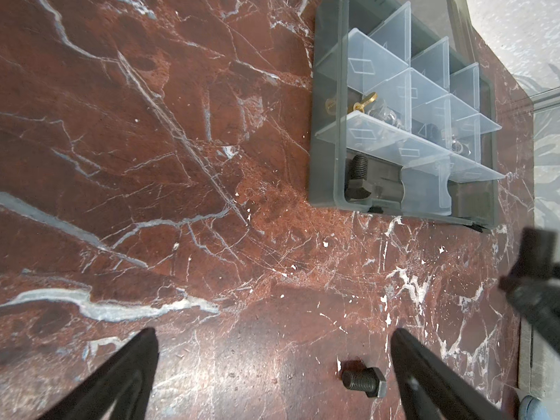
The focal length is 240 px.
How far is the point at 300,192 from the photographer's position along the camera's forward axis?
22.4 centimetres

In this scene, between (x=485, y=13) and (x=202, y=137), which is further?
(x=485, y=13)

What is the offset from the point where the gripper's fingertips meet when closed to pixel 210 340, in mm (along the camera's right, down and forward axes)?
(-50, 40, 81)

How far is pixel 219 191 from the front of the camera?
18.4 cm

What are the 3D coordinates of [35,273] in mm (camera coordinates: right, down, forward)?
(-137, 33, 130)

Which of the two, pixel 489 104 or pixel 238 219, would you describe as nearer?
pixel 238 219

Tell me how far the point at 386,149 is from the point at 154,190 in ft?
0.717

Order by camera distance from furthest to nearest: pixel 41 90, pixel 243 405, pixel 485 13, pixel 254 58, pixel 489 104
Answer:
pixel 485 13 > pixel 489 104 > pixel 254 58 > pixel 243 405 > pixel 41 90

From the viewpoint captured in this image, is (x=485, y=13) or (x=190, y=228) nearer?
(x=190, y=228)

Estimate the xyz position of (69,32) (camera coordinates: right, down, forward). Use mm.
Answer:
(-129, -102, 142)

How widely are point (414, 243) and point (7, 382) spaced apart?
1.227 ft

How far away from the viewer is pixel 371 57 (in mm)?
210

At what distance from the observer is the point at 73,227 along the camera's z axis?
139 mm

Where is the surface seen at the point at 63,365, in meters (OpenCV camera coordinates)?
(-0.125, 0.084, 0.134)

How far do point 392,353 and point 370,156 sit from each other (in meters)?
0.219

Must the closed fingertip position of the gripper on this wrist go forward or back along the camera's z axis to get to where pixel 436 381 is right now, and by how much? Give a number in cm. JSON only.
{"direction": "back", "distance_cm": 2.5}

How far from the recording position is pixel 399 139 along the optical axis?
21.9cm

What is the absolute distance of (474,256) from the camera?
15.65 inches

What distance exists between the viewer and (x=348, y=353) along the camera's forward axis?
24.4cm

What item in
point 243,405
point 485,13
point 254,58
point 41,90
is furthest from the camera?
point 485,13

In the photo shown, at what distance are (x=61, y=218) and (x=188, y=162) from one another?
3.16 inches

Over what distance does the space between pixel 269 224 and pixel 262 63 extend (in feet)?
0.440

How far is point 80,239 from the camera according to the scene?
140 millimetres

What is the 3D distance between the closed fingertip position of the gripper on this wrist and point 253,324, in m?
0.108

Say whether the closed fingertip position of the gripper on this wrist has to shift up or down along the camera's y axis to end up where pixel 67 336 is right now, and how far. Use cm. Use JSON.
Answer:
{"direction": "down", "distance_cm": 1.8}

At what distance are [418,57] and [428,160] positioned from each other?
0.412 ft

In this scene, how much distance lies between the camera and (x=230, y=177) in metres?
0.190
